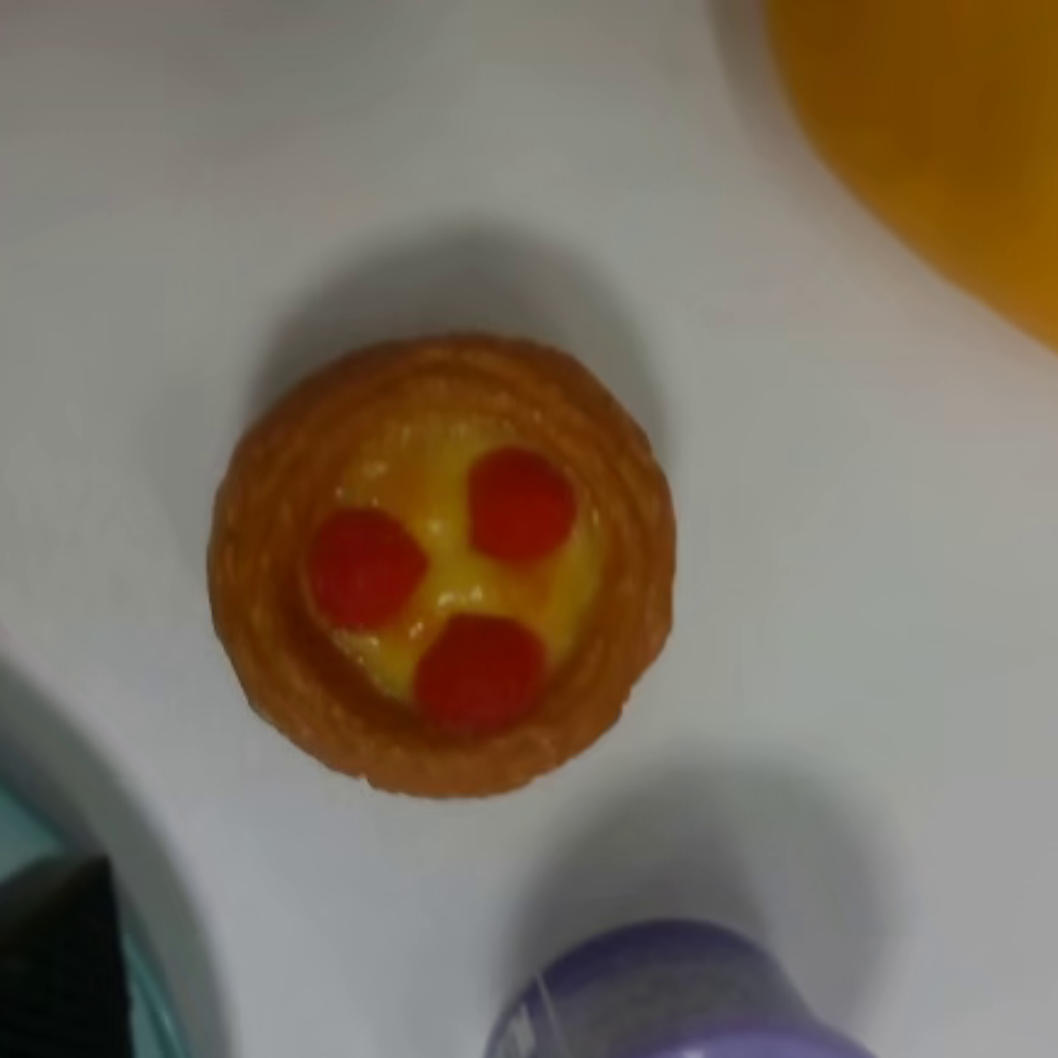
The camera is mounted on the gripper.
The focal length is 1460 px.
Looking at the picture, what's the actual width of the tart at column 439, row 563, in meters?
That'd be about 0.069 m.

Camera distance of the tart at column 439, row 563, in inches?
Roughly 8.5 in.

